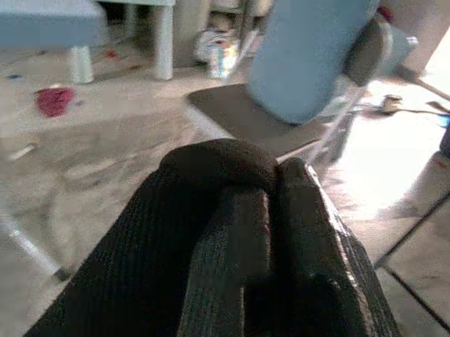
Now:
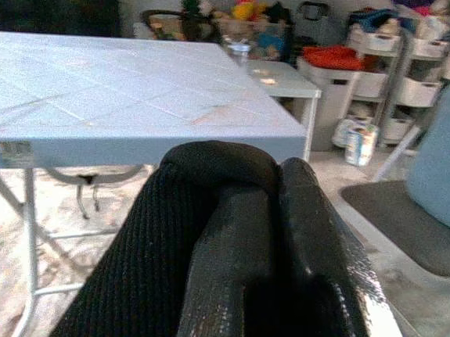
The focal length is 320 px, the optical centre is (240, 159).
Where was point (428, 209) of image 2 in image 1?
[265, 106]
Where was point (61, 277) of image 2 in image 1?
out of view
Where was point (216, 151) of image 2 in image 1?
on the gripper
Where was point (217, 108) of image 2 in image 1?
out of view
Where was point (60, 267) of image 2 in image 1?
out of view
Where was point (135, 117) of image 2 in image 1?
out of view
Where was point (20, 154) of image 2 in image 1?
out of view
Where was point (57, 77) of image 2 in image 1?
out of view
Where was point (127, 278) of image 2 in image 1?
on the gripper
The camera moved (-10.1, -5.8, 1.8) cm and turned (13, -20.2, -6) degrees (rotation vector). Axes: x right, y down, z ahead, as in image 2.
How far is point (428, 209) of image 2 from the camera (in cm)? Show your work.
Same point in image 1: (265, 106)
Lens distortion: small
Corrected for the turn = (265, 106) rotated by (-13, 20.2, 6) degrees = (388, 188)
Parallax in x = 388 - 428 = -40 px
Pixels from centre = 388 - 240 = 148 px
Depth = (focal length × move right - pixels from centre × move ahead) / parallax = (320 × (-10.1) - 148 × 1.8) / (-40) = (-3232 - 266.4) / (-40) = -3498.4 / (-40) = 87.5 cm
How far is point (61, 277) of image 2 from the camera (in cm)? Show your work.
Same point in image 1: out of view, so can't triangulate
Depth ≈ 105.5 cm
